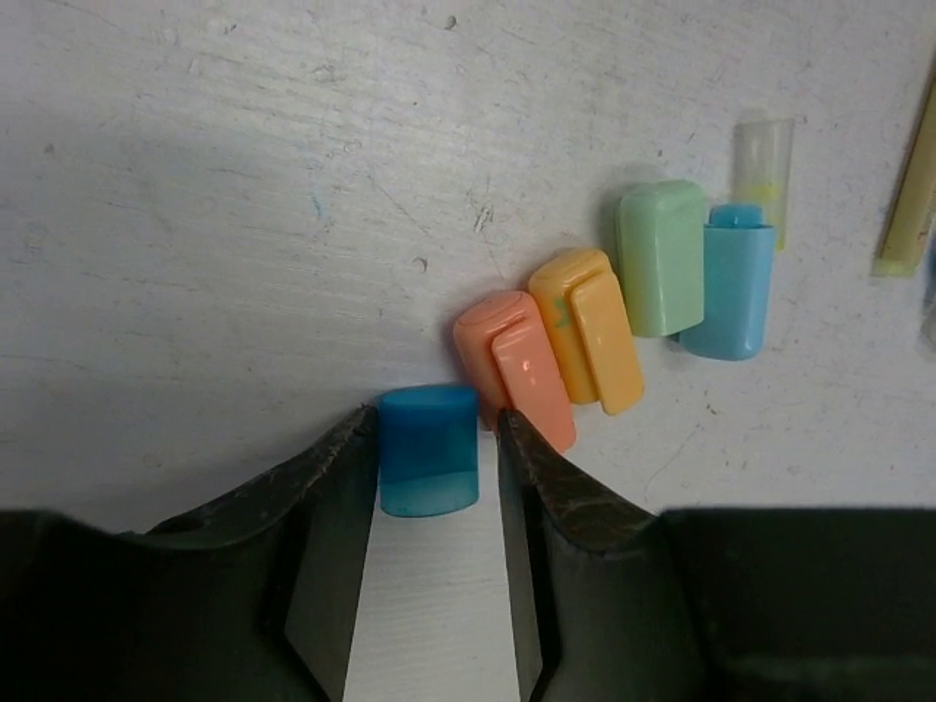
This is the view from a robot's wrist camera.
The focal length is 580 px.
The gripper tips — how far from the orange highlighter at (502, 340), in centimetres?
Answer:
2.8
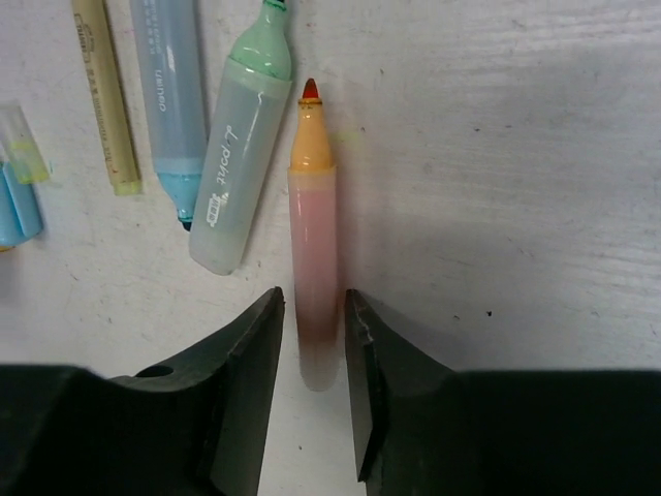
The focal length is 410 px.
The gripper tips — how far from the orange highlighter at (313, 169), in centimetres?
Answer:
5.0
